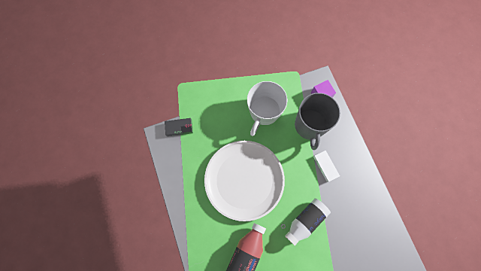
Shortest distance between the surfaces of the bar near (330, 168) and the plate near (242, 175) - 3 inches
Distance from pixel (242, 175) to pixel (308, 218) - 7 inches
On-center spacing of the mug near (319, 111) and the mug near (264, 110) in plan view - 5 inches
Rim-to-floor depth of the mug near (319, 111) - 4 inches
